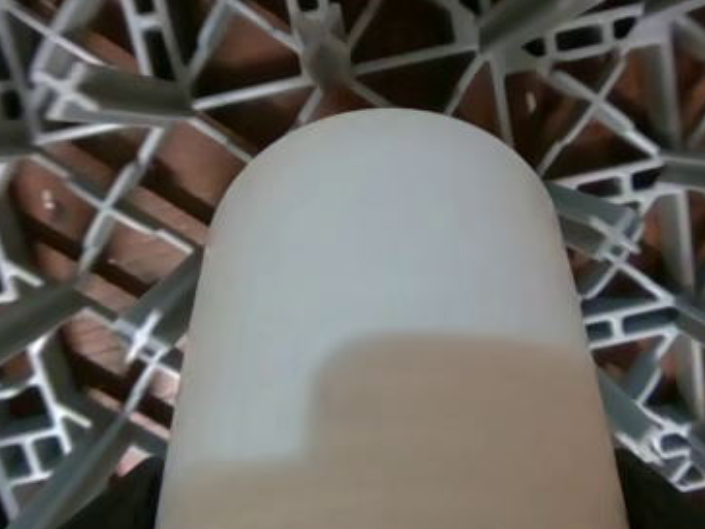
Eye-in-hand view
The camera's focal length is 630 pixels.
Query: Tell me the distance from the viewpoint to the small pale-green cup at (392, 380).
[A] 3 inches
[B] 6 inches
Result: [A] 3 inches
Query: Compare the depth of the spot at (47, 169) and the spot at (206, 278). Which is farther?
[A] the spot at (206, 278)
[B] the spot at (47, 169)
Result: [B] the spot at (47, 169)
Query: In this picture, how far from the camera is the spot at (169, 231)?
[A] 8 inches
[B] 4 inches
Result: [A] 8 inches
